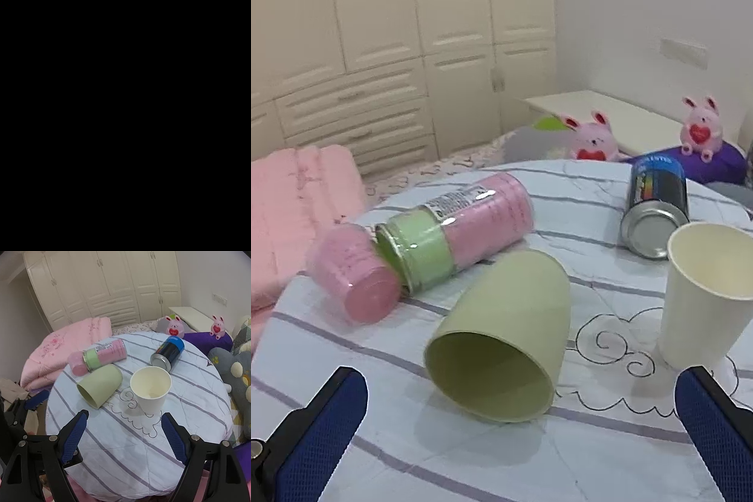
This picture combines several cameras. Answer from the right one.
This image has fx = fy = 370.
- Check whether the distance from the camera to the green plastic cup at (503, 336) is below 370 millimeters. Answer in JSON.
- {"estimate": true}
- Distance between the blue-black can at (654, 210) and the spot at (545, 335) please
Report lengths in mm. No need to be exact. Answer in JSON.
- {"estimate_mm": 165}
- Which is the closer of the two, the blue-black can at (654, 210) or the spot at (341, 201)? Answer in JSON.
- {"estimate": "blue-black can at (654, 210)"}
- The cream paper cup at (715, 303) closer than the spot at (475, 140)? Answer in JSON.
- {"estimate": true}
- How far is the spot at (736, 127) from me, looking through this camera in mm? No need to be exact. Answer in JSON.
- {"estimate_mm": 1075}
